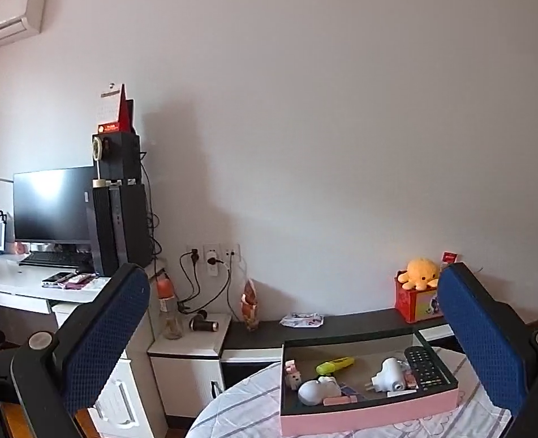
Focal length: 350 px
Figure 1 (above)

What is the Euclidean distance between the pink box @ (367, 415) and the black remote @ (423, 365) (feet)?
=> Around 0.5 feet.
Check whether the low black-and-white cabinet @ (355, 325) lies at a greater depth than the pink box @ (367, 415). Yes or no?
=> Yes.
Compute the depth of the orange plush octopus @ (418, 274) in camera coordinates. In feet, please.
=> Around 4.6 feet.
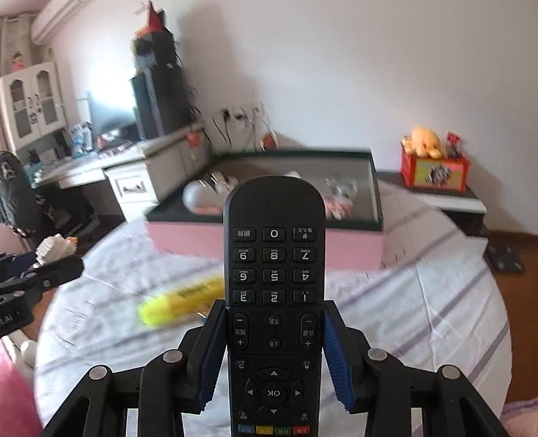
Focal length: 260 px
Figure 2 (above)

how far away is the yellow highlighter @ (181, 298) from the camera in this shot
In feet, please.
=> Around 0.7 feet.
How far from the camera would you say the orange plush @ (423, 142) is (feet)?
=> Around 3.2 feet.
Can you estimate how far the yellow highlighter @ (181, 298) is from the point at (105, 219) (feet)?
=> Around 8.0 feet.
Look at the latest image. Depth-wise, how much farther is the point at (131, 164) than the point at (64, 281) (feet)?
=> Around 3.0 feet.
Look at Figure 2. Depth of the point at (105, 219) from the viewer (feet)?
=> Around 7.0 feet.
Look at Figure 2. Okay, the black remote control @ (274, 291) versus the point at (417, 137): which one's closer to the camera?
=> The black remote control @ (274, 291).
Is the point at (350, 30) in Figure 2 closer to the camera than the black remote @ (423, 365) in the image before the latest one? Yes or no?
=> No.
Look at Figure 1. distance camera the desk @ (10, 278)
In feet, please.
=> Around 4.0 feet.
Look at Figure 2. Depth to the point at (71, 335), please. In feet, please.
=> Around 0.7 feet.
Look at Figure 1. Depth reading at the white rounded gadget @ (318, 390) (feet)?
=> Around 1.7 feet.
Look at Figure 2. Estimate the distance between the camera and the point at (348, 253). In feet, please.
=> Around 0.8 feet.
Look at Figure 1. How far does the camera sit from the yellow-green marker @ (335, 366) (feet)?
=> Around 2.0 feet.
